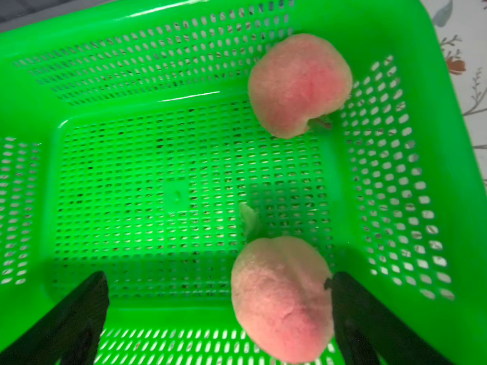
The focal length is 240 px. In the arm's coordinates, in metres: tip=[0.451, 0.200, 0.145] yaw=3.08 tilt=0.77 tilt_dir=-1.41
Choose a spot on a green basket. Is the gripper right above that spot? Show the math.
Green basket: pixel (469, 167)
Going straight down, the gripper lands at: (245, 260)
Gap right in the picture ~ 0.116 m
Gap up in the picture ~ 0.047 m
Picture right, in the arm's axes = (cos(yaw), sin(yaw)) = (cos(3.08), sin(3.08)) = (-0.998, 0.062)
Picture up, in the arm's axes = (-sin(yaw), cos(yaw)) = (-0.062, -0.998)
Move = gap right * picture right + gap up * picture up = 0.116 * (-0.998, 0.062) + 0.047 * (-0.062, -0.998) = (-0.119, -0.040) m
Goal = tip + move = (0.451, 0.200) + (-0.119, -0.040) = (0.332, 0.160) m
Length of the move = sqrt((-0.119)**2 + (-0.040)**2) = 0.126 m
Lined up (within 0.02 m)? 0.126 >= 0.02, so no
